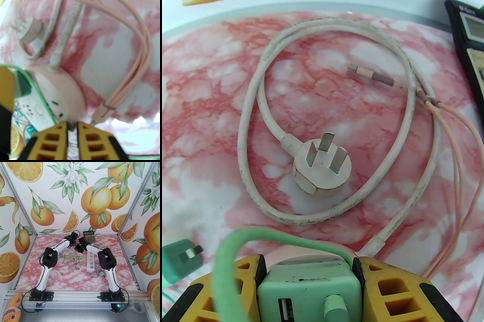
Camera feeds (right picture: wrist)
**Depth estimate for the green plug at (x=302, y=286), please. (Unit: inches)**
The depth is 2.4 in.

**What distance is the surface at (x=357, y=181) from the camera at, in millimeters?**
It's about 152 mm away.

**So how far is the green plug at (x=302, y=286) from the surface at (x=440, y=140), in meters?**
I get 0.156 m.

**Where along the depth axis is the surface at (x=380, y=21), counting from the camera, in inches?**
Looks like 6.9 in.

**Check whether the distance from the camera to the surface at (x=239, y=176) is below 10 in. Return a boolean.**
true

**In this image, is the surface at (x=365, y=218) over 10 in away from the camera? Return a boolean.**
false

